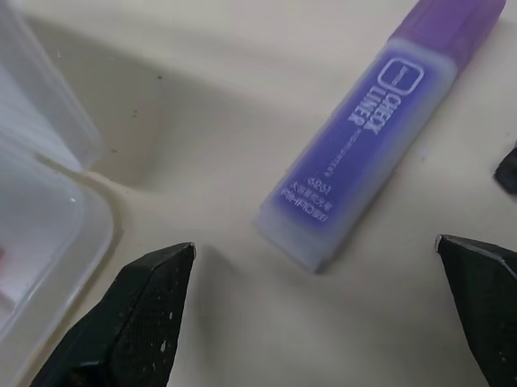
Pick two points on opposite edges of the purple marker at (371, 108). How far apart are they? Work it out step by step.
True size ~ 2.4 cm
Endpoints: (349, 92), (413, 140)
Size in pixels = sqrt((413 - 349)**2 + (140 - 92)**2) = 80 px
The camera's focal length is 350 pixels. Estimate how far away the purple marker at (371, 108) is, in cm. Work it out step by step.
Depth = focal length * true size / size in pixels = 350 * 2.4 / 80 = 10.5 cm
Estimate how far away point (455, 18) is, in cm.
11.0
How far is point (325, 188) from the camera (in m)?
0.099
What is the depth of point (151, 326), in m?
0.071
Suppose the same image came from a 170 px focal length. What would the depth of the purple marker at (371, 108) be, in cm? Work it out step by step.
Depth = focal length * true size / size in pixels = 170 * 2.4 / 80 = 5.1 cm
